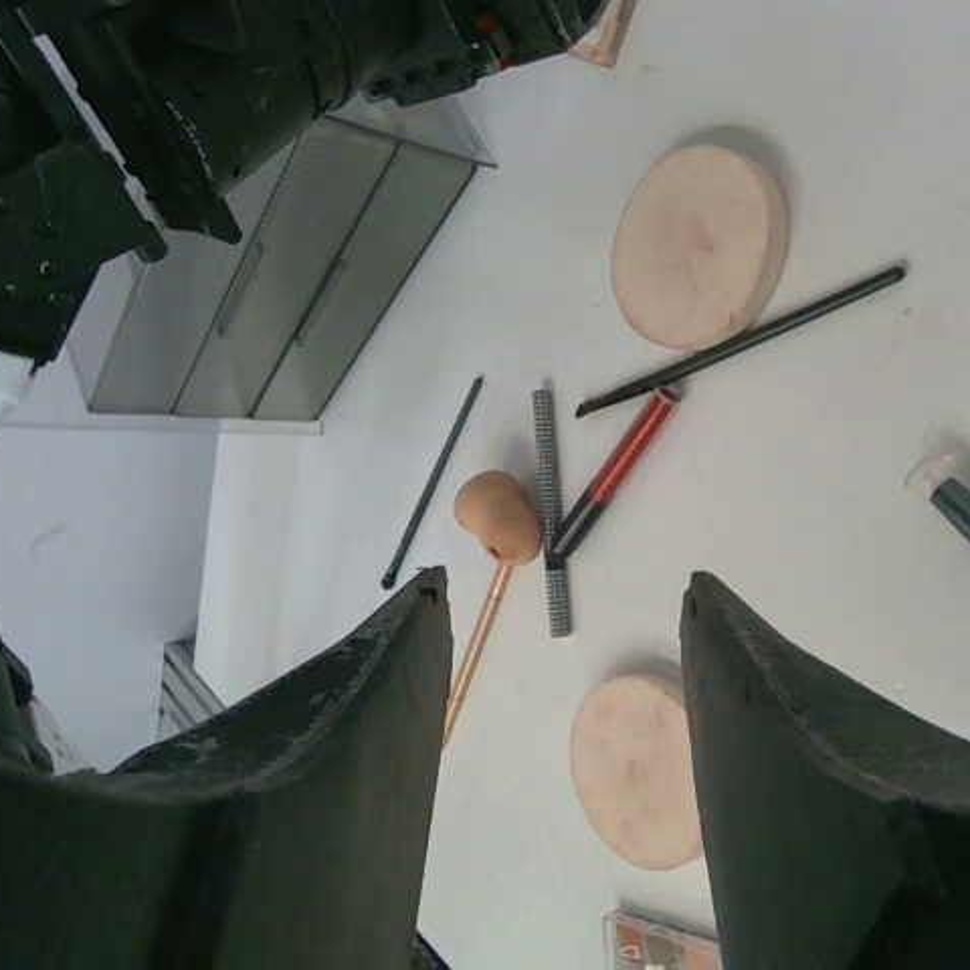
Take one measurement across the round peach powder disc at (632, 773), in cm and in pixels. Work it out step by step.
Physical span ≈ 8.7 cm
Edges: (621, 678), (643, 867)
Span in the image = √((643 − 621)² + (867 − 678)²) = 190 px
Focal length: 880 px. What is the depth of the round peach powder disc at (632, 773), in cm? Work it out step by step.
Distance from the camera = focal length × physical span / span in the image = 880 × 8.7 / 190 = 40.3 cm
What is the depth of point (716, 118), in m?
0.39
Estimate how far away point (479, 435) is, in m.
0.51
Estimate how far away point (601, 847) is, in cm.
43.6
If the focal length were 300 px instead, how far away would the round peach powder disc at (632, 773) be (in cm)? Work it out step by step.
Distance from the camera = focal length × physical span / span in the image = 300 × 8.7 / 190 = 13.7 cm
